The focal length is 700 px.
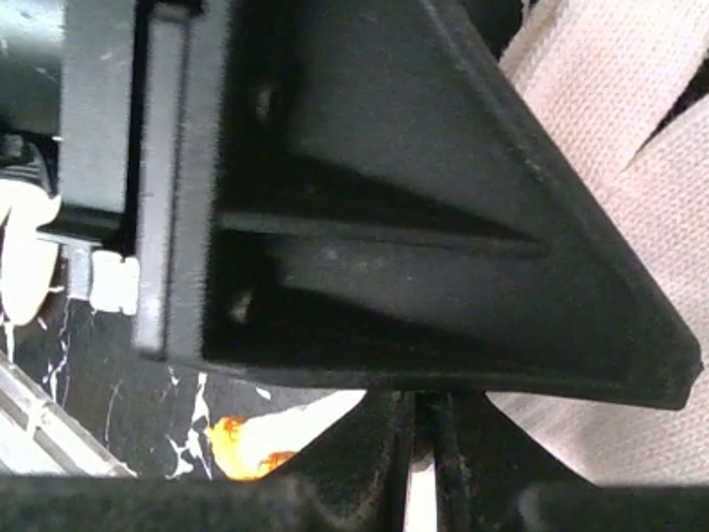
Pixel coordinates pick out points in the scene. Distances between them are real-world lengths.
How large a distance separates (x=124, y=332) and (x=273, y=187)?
0.19m

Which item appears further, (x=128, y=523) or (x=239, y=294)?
(x=239, y=294)

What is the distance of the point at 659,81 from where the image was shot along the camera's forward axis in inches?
5.31

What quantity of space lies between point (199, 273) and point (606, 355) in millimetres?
63

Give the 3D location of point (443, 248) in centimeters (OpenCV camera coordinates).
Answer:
(1.3, -0.3, 10.3)

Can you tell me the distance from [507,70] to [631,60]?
2.5cm

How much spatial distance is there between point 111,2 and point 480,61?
0.05m

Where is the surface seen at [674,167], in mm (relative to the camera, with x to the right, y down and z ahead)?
(70, -22, 147)

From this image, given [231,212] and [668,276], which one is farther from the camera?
[668,276]

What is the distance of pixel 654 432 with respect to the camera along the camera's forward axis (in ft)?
0.50

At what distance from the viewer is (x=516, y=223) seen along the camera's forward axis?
0.338ft

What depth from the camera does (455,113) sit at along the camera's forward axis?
9.9cm

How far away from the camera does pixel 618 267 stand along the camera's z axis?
103 mm

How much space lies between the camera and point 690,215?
0.15 metres

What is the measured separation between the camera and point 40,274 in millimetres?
298

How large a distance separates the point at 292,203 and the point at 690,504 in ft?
0.25

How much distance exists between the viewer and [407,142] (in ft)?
0.33

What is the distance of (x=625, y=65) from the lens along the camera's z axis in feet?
0.45

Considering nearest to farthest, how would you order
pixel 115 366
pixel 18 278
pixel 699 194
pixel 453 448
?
pixel 453 448, pixel 699 194, pixel 115 366, pixel 18 278

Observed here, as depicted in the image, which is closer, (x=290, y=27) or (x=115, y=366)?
(x=290, y=27)

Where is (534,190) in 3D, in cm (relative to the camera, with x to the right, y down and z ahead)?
(2.7, -1.1, 10.1)

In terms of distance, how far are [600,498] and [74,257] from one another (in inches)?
3.49

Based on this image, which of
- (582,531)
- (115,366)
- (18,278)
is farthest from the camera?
(18,278)
